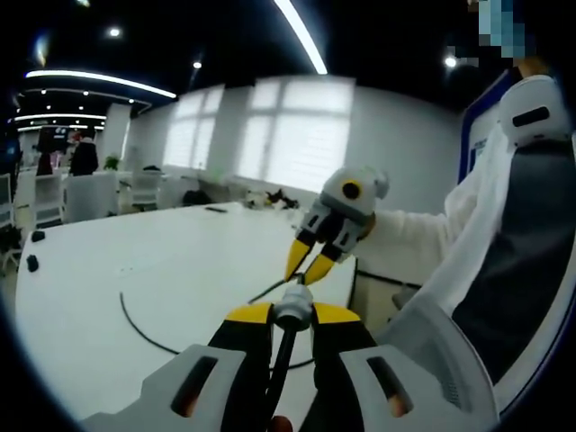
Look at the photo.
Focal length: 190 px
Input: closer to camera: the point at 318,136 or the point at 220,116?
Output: the point at 318,136
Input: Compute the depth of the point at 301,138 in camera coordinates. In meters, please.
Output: ~2.48 metres
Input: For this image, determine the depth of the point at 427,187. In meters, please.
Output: ~2.00 metres
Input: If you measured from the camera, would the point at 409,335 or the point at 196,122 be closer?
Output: the point at 409,335
